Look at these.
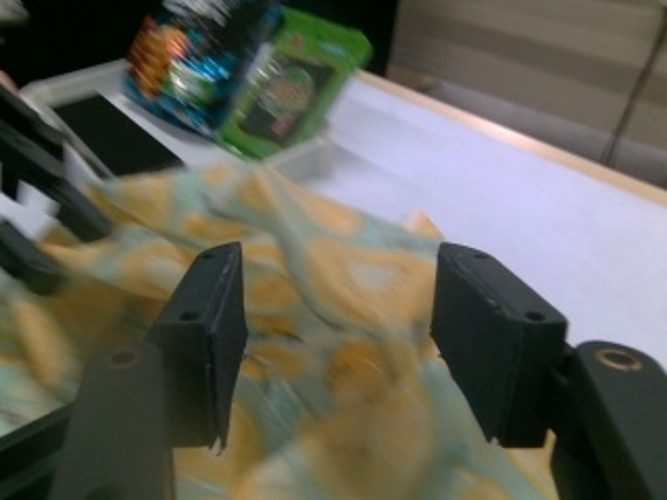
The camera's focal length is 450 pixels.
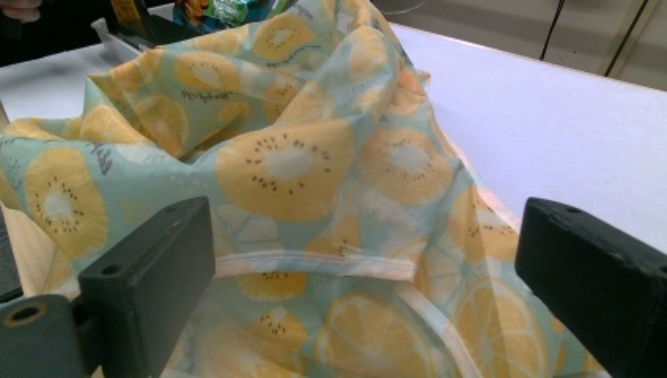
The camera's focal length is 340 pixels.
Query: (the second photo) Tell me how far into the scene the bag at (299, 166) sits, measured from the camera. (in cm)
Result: 13.6 cm
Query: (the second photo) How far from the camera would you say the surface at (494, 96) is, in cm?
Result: 35.4 cm
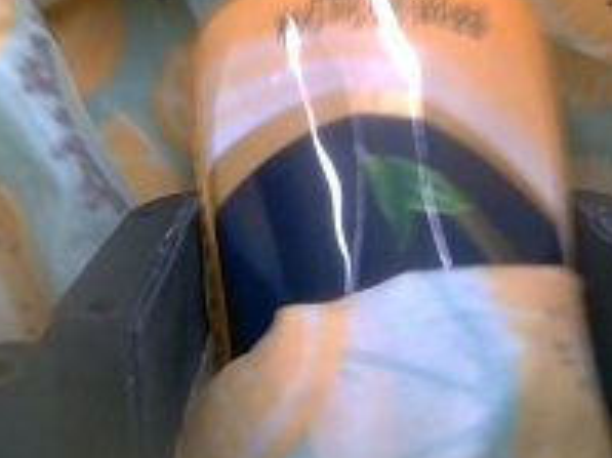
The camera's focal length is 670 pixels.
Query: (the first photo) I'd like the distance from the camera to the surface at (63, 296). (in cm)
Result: 19.6 cm
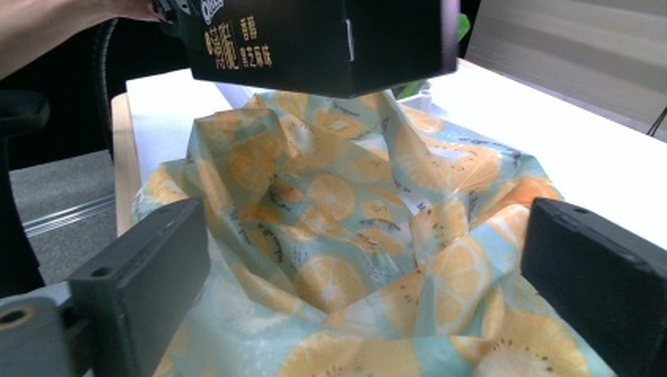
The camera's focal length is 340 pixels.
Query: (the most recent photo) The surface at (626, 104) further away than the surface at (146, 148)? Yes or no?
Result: Yes
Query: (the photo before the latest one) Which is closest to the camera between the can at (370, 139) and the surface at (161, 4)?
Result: The can at (370, 139)
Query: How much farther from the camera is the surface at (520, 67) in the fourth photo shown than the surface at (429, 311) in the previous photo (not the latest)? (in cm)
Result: 144.5 cm
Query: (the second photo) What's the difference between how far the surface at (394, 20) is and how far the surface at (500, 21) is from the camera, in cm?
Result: 30.1 cm
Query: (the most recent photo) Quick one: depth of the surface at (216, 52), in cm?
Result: 17.8 cm
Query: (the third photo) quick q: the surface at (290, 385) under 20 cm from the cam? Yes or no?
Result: Yes
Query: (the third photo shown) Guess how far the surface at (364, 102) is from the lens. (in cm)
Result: 8.3 cm
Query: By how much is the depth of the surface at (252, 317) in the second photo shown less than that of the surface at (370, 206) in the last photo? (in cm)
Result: 13.4 cm
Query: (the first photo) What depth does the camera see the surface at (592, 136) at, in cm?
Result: 142.0 cm
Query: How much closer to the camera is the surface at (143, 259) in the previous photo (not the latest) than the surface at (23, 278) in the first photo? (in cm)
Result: 11.3 cm
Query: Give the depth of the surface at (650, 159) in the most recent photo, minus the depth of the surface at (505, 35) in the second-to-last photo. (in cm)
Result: 26.6 cm
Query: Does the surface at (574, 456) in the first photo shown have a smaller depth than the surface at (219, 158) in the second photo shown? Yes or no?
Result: Yes
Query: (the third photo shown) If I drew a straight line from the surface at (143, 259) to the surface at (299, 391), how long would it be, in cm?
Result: 2.4 cm
